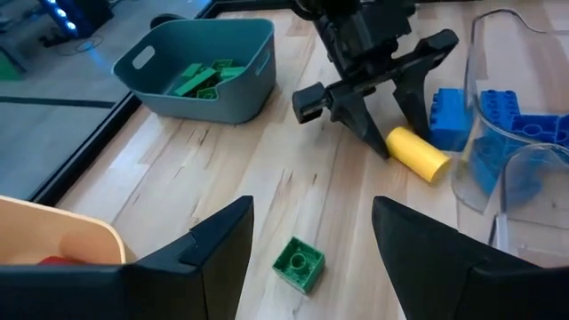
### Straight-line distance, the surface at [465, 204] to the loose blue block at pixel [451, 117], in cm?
9.0

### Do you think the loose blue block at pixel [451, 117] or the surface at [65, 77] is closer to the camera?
loose blue block at pixel [451, 117]

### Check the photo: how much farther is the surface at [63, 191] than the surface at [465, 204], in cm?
9.5

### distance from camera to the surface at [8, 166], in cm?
192.5

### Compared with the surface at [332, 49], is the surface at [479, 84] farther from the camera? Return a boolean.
True

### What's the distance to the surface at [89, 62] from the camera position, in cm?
279.0

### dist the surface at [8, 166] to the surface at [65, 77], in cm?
112.9

